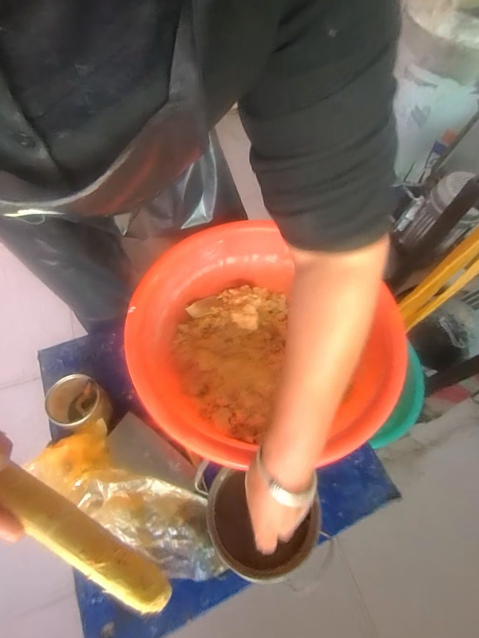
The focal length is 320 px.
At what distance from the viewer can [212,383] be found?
1.772 feet

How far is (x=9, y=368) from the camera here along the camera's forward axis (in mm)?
1073

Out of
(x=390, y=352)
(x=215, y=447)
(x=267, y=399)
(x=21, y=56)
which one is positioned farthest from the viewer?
(x=267, y=399)

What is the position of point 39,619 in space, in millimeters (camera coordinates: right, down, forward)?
(-572, 860, 912)

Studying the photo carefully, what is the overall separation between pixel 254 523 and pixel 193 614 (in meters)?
0.239

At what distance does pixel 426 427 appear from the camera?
106.1 centimetres

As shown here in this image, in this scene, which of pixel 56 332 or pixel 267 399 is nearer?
pixel 267 399

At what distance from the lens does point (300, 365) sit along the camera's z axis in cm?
31.3

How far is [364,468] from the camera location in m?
0.557

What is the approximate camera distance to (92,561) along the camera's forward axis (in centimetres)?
21.2

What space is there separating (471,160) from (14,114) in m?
1.384

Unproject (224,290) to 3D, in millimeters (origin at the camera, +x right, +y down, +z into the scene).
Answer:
(-32, -62, 700)

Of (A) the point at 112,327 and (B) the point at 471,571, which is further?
(B) the point at 471,571

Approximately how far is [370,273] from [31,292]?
4.433 ft

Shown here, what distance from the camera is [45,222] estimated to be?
0.472 metres

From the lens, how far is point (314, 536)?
1.410 feet

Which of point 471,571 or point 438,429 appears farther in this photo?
point 438,429

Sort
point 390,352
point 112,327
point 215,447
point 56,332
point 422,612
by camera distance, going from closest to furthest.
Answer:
point 215,447, point 390,352, point 112,327, point 422,612, point 56,332

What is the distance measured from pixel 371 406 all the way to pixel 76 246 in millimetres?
507

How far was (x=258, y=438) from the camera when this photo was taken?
494 millimetres

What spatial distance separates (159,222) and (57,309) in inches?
35.90

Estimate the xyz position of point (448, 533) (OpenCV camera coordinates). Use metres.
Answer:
(0.612, 0.628, 0.929)

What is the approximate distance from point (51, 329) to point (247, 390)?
1040 millimetres
